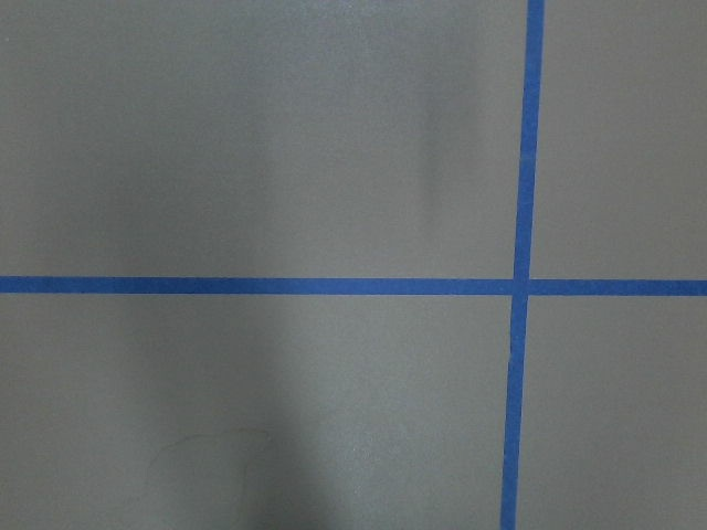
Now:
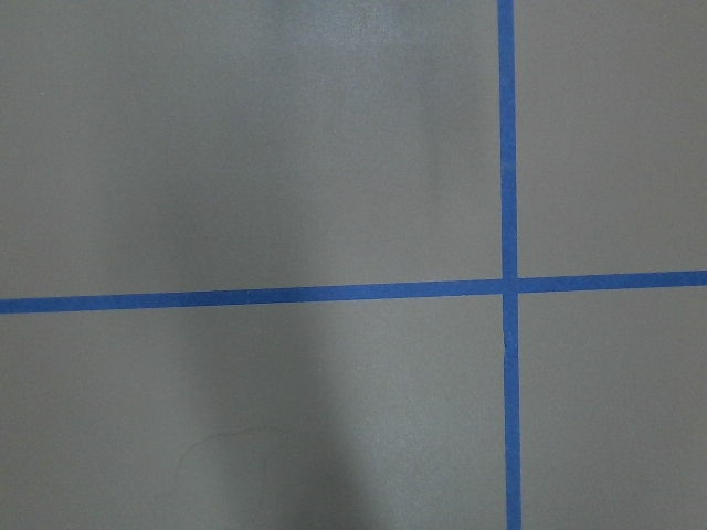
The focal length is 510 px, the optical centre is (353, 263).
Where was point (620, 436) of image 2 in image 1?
[621, 448]
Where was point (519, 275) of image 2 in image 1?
[531, 276]
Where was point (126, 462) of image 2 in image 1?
[90, 462]
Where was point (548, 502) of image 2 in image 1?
[544, 514]
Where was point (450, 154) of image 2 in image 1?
[466, 140]
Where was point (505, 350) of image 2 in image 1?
[510, 355]
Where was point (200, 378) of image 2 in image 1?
[177, 373]
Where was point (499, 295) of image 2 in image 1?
[509, 296]
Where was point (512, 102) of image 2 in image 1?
[536, 87]
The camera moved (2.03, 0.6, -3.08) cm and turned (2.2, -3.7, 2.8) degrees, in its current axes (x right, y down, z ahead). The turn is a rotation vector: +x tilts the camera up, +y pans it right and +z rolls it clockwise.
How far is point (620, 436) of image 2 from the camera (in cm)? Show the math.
Same point in image 1: (621, 448)
Lens distortion: small
With the camera's turn undone = (621, 448) rotated by (-2.2, 3.7, -2.8) degrees = (679, 463)
Disparity in x = 679 - 620 = 59 px
Pixels from centre = 679 - 353 = 326 px
Depth = (focal length * move right - pixels from centre * move ahead) / disparity = (510 * 2.03 - 326 * (-3.08)) / 59 = (1035.3 - (-1004.08)) / 59 = 2039.38 / 59 = 34.6 cm
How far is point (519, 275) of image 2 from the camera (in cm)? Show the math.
Same point in image 1: (531, 276)
Lens distortion: small
With the camera's turn undone = (531, 276) rotated by (-2.2, 3.7, -2.8) degrees = (570, 286)
Disparity in x = 570 - 519 = 51 px
Pixels from centre = 570 - 353 = 217 px
Depth = (focal length * move right - pixels from centre * move ahead) / disparity = (510 * 2.03 - 217 * (-3.08)) / 51 = (1035.3 - (-668.36)) / 51 = 1703.66 / 51 = 33.4 cm
